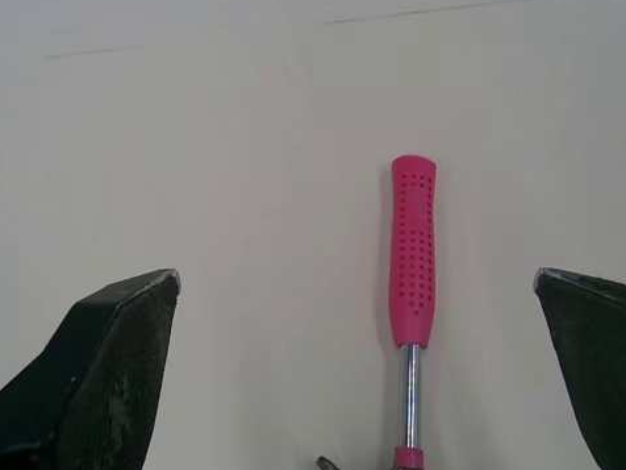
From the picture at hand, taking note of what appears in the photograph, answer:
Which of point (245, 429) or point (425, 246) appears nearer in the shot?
point (245, 429)

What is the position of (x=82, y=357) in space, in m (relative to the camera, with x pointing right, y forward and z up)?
(-0.029, 0.064, -0.015)

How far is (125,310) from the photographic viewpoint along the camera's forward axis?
75mm

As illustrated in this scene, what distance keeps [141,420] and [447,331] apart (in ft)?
0.617

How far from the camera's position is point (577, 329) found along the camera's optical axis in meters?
0.087

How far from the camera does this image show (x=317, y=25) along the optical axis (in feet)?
1.147

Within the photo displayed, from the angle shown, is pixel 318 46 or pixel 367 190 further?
pixel 318 46

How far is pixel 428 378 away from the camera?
0.233 metres

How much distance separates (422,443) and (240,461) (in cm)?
7.8

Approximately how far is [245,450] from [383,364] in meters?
0.071

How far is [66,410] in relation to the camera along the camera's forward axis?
5.8 cm

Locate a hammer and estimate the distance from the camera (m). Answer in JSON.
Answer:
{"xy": [408, 328], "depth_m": 0.235}

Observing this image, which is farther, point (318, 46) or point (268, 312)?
point (318, 46)

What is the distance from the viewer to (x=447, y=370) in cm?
23.4

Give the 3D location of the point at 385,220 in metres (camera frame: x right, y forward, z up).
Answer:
(0.038, 0.272, 0.008)

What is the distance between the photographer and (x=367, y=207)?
276 mm

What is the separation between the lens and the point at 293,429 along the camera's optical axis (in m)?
0.222

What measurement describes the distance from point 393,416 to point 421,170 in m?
0.127
